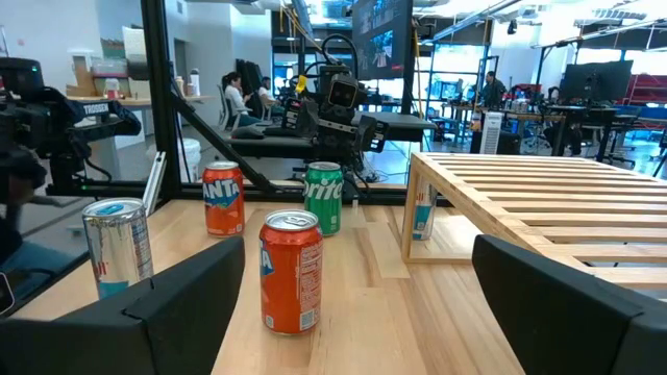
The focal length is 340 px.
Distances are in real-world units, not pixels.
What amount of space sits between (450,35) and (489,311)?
548.9 centimetres

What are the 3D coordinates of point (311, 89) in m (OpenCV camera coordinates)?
(-0.039, -0.198, 0.658)

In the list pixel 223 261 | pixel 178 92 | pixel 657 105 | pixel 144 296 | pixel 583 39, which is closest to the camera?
pixel 144 296

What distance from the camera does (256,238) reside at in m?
0.59

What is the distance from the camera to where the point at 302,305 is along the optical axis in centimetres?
34.3

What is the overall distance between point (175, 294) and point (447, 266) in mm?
499

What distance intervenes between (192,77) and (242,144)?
101.49 inches

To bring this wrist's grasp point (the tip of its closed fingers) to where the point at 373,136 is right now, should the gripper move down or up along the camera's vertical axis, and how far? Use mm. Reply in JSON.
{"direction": "up", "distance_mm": 111}

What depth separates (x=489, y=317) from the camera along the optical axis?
1.303 feet

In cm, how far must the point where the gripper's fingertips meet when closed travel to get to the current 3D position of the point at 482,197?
21.5

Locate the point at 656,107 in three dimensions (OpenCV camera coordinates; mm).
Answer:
(4151, -1065, 4302)

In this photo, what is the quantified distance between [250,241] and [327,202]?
5.72 inches

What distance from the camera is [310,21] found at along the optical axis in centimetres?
480.8

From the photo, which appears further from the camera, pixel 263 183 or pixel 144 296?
pixel 263 183

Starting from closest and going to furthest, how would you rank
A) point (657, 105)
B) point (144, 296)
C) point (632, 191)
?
point (144, 296), point (632, 191), point (657, 105)

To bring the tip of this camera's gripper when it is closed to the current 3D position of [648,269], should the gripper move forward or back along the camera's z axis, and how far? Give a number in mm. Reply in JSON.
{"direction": "forward", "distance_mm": 67}

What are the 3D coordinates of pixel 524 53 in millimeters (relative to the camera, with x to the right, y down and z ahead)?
(2875, -2043, 4997)

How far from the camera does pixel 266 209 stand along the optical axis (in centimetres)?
71.8

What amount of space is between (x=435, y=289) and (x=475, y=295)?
5.2 cm

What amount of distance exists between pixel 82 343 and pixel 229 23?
565.3 cm

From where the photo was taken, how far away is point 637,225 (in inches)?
9.62

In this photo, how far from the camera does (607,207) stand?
0.28 meters

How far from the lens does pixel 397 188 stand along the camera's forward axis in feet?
2.82

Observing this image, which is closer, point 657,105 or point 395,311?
point 395,311

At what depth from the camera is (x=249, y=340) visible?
34.9 centimetres

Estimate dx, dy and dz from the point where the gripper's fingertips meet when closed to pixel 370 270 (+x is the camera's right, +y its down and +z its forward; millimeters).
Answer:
(46, 97, 385)
